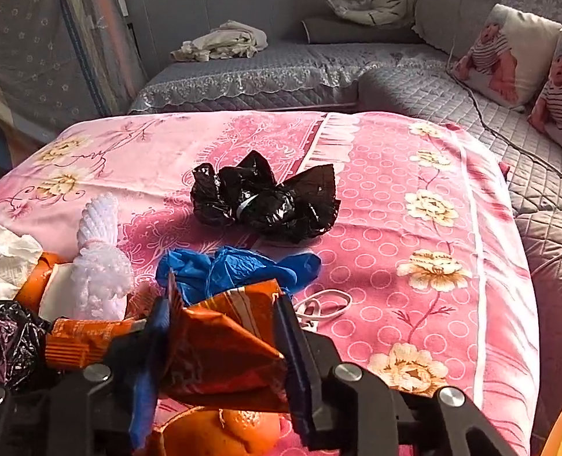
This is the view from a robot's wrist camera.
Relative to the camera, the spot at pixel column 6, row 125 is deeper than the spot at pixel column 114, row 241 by 1493 mm.
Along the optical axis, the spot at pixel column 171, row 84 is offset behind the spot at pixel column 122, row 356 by 1285 mm.
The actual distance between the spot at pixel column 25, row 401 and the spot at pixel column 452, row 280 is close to 249 mm.
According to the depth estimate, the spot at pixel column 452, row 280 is 231 mm from the camera.
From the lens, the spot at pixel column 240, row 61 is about 1545 mm away.
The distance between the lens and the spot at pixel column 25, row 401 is 59 mm.
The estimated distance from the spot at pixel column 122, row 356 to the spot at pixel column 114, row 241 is 198 mm.
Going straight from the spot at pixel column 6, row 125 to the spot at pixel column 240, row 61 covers 1618 mm.
